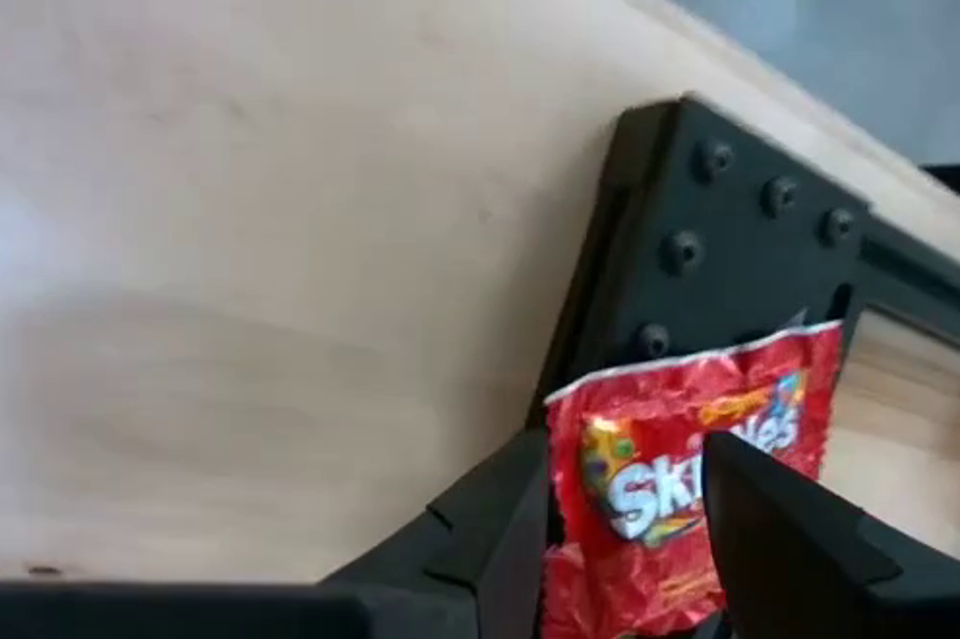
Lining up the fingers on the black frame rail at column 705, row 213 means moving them 17 millimetres to the right and 38 millimetres up.
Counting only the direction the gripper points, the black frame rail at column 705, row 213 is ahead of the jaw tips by 39 millimetres.
